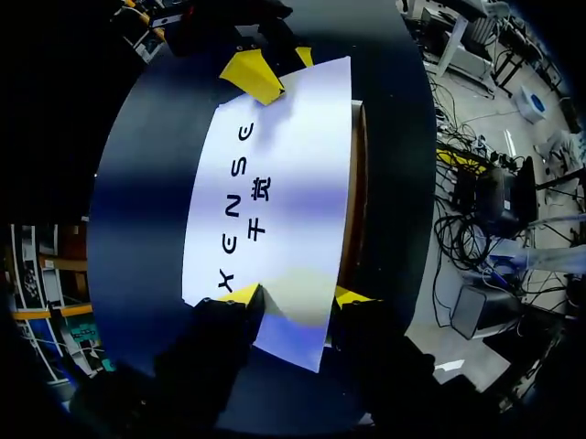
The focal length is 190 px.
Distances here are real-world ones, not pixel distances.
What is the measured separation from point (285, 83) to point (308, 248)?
0.115 metres

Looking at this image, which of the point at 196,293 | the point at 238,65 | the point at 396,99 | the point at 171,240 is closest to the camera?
the point at 238,65

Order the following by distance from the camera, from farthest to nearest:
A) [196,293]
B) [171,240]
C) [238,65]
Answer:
[171,240] → [196,293] → [238,65]

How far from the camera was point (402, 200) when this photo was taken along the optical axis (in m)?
0.158

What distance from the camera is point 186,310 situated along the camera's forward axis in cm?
19.0

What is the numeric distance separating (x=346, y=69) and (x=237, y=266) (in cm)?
14.0

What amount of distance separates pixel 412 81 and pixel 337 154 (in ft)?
0.660

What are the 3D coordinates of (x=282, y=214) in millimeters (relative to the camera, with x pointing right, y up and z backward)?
(-6, 0, -101)

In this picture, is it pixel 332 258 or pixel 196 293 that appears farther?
pixel 196 293

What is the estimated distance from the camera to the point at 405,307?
0.147 meters

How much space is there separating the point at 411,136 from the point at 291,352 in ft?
0.697

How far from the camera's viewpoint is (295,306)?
0.300ft

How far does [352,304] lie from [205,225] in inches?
4.56

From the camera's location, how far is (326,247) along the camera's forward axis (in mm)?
87

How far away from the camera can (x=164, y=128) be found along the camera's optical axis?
0.763ft

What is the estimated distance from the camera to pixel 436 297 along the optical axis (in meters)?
0.674

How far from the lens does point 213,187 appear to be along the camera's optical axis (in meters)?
0.137

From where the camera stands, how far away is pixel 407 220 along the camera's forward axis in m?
0.155

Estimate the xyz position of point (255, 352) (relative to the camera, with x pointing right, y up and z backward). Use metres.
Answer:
(-0.042, -0.149, -0.167)

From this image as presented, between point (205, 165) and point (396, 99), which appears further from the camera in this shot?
point (396, 99)

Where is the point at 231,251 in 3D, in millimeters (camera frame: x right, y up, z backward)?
(-41, -24, -119)

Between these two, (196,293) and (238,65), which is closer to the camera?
(238,65)

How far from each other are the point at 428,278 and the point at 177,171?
971 mm
